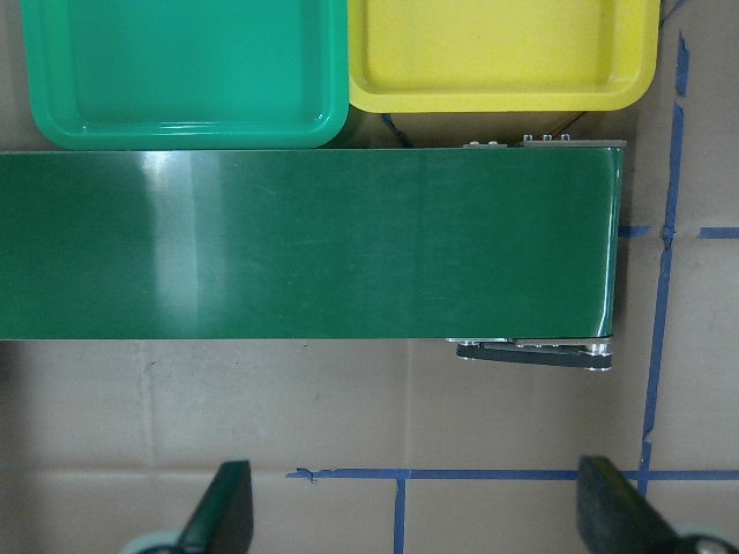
Taking the surface at [62, 215] as the closer one, how much farther is the surface at [554, 509] in millimeters?
122
Taking the surface at [402, 320] as the closer one, how much farther is the surface at [553, 413] in millimeters?
91
What's the distance from my viewpoint to the surface at [360, 290] in millimeters?
421
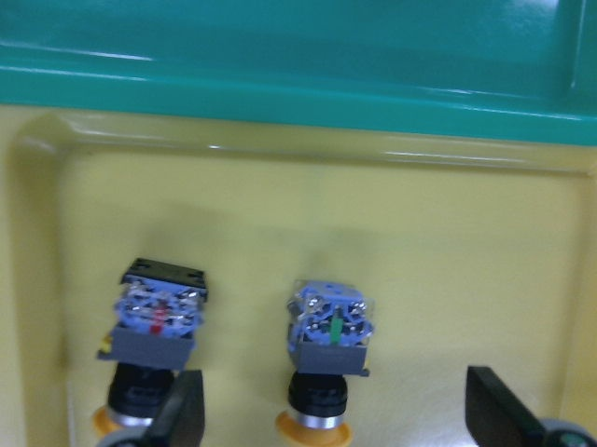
Taking the surface at [146, 67] as the closer one, how much farther is the surface at [544, 406] in millimeters?
88
Taking the surface at [51, 75] as the closer one, how much farther is the surface at [95, 343] in millimeters?
51
What's the distance from my viewpoint to the surface at [62, 68] in millimeters?
160
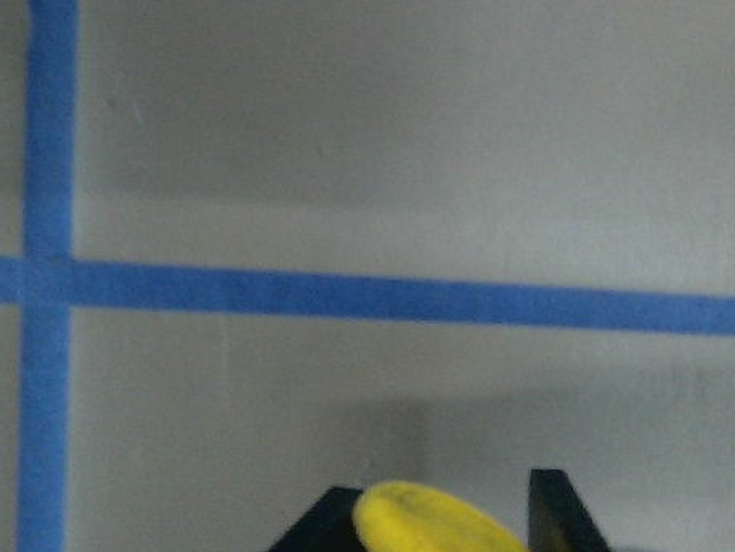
What's the distance from my viewpoint to the surface at [310, 475] in millimeters?
179
